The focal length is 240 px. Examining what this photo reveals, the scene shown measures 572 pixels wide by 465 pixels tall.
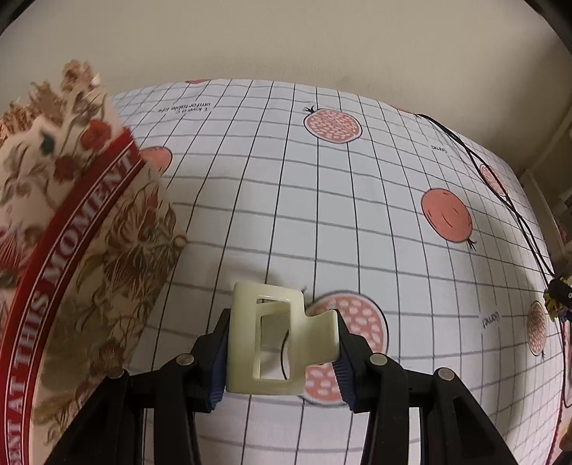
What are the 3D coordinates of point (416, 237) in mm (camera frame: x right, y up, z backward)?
(108, -2, -177)

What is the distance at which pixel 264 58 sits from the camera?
0.913ft

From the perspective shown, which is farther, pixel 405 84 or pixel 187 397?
pixel 405 84

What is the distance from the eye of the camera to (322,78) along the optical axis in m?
0.299

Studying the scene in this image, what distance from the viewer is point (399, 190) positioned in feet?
0.664

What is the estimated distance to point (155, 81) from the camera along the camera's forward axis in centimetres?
29.7

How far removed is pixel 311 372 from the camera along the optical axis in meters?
0.119

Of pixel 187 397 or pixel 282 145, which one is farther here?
pixel 282 145

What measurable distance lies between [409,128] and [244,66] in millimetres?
251

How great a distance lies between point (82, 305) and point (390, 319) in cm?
17.1

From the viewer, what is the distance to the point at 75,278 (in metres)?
0.061

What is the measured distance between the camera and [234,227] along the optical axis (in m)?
0.164

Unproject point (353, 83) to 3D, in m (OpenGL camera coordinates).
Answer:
(0.102, 0.227, -0.296)

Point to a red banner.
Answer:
(67, 259)

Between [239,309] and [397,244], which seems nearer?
[239,309]

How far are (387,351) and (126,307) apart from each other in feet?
0.512

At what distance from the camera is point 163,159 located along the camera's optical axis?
197mm

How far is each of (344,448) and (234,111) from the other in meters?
0.319
